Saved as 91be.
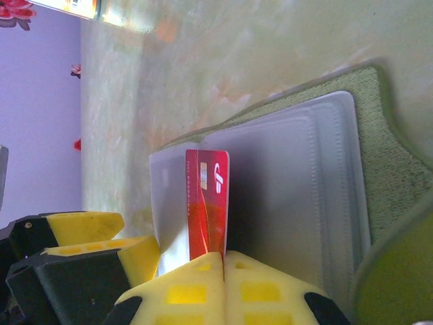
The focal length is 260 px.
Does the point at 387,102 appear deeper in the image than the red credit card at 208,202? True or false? false
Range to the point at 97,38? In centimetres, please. 39.5 cm
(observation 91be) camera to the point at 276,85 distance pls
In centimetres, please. 9.8 cm
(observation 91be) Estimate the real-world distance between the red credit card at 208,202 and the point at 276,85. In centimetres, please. 5.2 cm
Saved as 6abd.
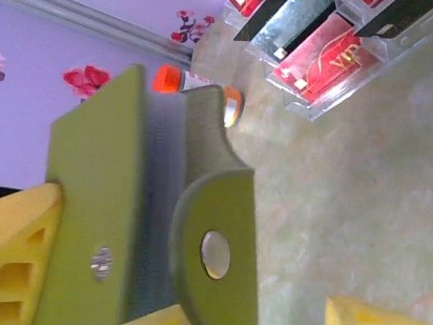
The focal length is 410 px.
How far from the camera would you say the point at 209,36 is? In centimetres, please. 71.3 cm
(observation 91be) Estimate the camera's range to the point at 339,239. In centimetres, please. 7.6 cm
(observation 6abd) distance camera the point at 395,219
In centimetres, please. 27.2 cm
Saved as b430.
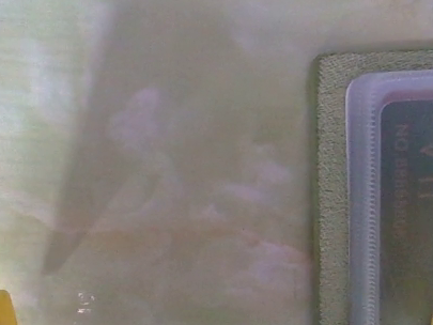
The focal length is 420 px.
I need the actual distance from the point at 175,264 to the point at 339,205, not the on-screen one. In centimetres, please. 4.1 cm
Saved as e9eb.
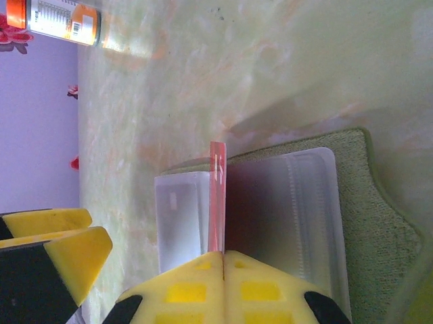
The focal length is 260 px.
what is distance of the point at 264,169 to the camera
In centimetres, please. 11.4 cm
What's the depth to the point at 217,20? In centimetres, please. 14.9 cm
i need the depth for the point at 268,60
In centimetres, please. 11.7 cm
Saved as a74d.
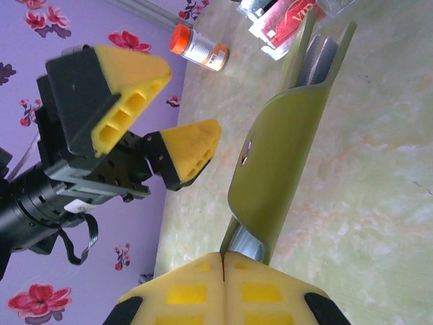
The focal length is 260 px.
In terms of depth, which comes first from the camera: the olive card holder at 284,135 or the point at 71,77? the olive card holder at 284,135
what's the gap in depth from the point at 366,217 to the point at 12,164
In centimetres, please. 33.4 cm
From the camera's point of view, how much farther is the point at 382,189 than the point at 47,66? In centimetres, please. 8.6 cm
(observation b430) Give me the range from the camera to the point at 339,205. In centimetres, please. 9.9 cm
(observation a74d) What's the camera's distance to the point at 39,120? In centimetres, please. 14.8 cm
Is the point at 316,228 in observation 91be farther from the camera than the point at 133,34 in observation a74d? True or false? false
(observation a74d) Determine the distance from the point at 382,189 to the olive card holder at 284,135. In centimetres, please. 18.7 cm
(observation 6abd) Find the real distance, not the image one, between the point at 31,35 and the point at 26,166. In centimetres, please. 23.3 cm
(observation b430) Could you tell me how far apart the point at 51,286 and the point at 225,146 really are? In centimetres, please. 5.2 cm
